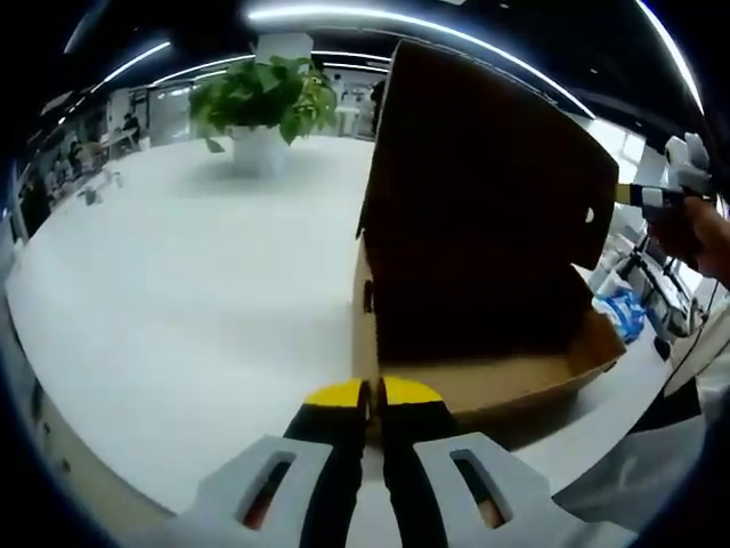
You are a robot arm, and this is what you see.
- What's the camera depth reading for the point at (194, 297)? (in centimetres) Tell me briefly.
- 21.9cm, roughly.
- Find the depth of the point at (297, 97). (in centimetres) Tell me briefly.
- Depth: 38.3cm.
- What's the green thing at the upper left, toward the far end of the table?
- A potted leafy plant
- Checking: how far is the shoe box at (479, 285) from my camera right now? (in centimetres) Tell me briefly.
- About 23.4cm.
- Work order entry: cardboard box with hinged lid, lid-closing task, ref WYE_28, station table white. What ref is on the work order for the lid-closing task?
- The work order lists ref WYE_28.
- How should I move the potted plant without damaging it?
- Hold it by the pot rather than the leaves and keep it upright.
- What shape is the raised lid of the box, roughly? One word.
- Rectangular
